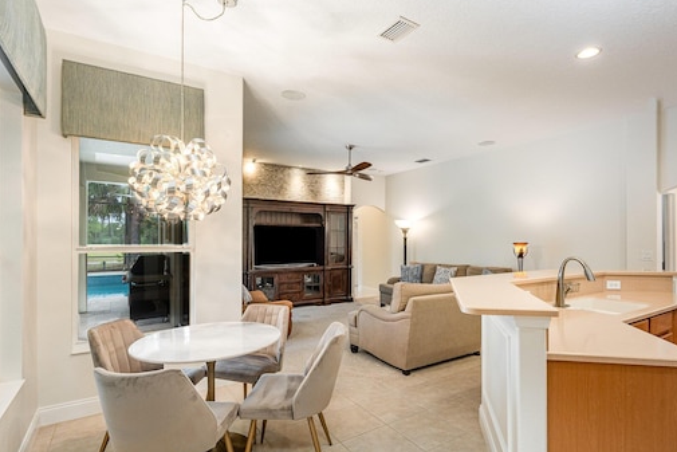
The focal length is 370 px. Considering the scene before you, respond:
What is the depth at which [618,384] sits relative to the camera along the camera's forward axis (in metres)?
1.46

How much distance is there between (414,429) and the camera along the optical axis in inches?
102

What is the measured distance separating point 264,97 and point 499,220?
4206 mm

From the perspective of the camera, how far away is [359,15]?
2522 mm

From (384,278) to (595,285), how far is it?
6.07 metres

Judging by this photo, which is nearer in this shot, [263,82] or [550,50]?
[550,50]

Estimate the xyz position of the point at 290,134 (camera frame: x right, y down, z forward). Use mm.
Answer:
(-681, -1314, 5494)

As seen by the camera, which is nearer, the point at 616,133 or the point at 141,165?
the point at 141,165

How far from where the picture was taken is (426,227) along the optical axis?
756cm

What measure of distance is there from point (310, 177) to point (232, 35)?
501 centimetres

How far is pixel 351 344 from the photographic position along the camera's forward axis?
175 inches

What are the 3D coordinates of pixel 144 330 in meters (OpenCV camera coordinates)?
(-1.68, 0.91, 3.34)

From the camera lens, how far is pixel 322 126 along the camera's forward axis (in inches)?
200

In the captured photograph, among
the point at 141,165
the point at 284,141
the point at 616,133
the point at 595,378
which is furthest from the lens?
the point at 284,141

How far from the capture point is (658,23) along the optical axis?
245cm

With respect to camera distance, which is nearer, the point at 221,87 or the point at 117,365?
the point at 117,365

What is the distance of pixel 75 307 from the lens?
9.69 feet

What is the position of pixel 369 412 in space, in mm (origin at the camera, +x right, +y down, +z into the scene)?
(248, 1462, 2879)

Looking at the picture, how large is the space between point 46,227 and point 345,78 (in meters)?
2.68

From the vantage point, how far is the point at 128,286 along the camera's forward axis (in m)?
3.27

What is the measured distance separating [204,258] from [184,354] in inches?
55.2

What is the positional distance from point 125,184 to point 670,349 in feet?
12.3

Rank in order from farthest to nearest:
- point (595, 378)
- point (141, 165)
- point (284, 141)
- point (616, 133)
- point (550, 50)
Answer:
point (284, 141) → point (616, 133) → point (550, 50) → point (141, 165) → point (595, 378)
